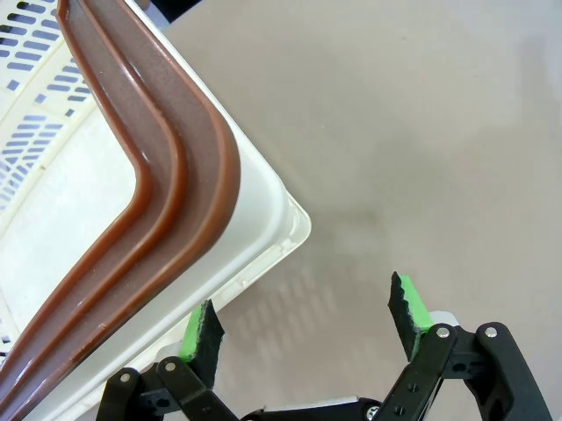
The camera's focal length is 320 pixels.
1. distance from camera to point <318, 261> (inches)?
9.5
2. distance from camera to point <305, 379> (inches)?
9.3
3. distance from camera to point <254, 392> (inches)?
9.5
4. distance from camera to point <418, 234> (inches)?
9.1
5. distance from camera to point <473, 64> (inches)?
9.1
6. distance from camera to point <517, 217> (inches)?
8.6
